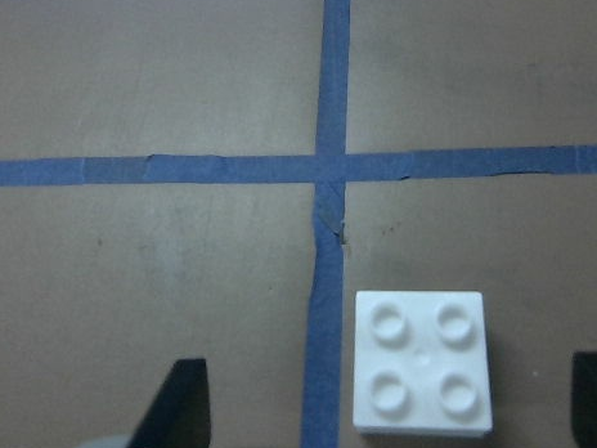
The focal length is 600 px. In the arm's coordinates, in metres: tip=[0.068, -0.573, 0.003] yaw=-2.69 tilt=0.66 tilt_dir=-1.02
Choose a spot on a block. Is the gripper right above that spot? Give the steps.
Block: pixel (421, 364)
Where the gripper would land: (386, 371)
Offset right in the picture: about 0.009 m
Offset up in the picture: about -0.002 m
Picture right, in the arm's axes = (cos(yaw), sin(yaw)) = (cos(-2.69), sin(-2.69)) = (-0.900, -0.436)
Picture up, in the arm's axes = (-sin(yaw), cos(yaw)) = (0.436, -0.900)
Move = offset right * picture right + offset up * picture up = 0.009 * (-0.900, -0.436) + (-0.002) * (0.436, -0.900) = (-0.009, -0.002) m
New position = tip + move = (0.068, -0.573) + (-0.009, -0.002) = (0.059, -0.575) m
Length of the move = sqrt((-0.009)^2 + (-0.002)^2) = 0.009 m
Lined up (within 0.02 m)? 0.009 < 0.02, so yes
